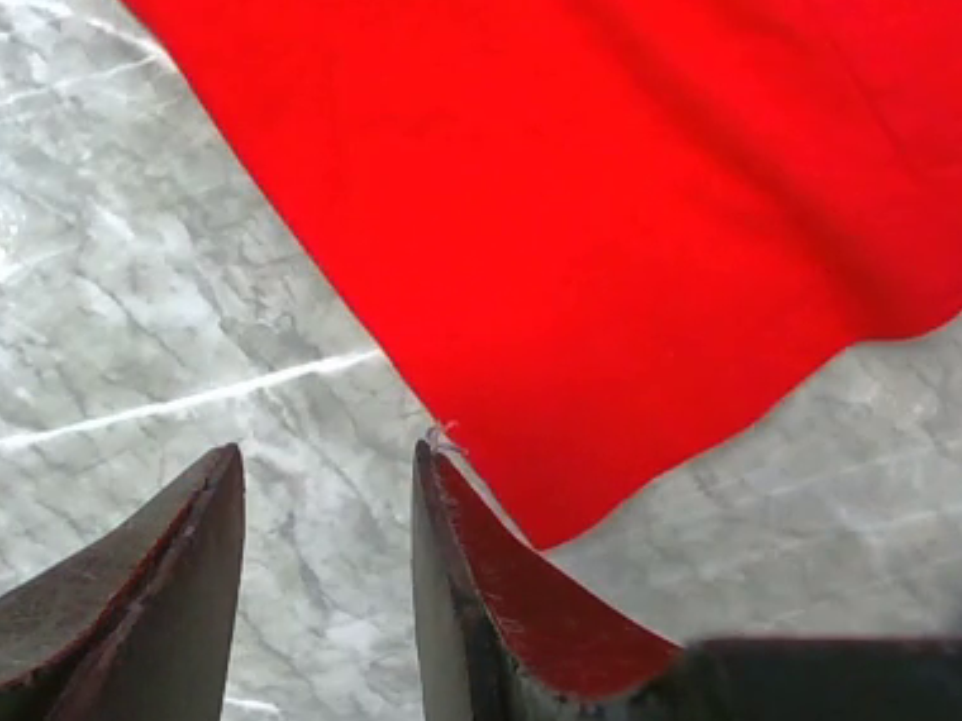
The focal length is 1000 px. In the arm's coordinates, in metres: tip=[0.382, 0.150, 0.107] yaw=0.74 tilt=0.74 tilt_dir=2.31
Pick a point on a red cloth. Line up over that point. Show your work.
Red cloth: pixel (651, 77)
Where the gripper would land: (340, 376)
Error right in the picture ≈ 0.070 m
Error up in the picture ≈ 0.070 m
Picture right, in the arm's axes = (cos(yaw), sin(yaw)) = (cos(0.74), sin(0.74)) = (0.738, 0.674)
Picture up, in the arm's axes = (-sin(yaw), cos(yaw)) = (-0.674, 0.738)
Move = error right * picture right + error up * picture up = 0.070 * (0.738, 0.674) + 0.070 * (-0.674, 0.738) = (0.004, 0.099) m
New position = tip + move = (0.382, 0.150) + (0.004, 0.099) = (0.386, 0.249) m
Length of the move = sqrt(0.004^2 + 0.099^2) = 0.099 m
Already lined up (within 0.02 m)? 0.099 >= 0.02, so no
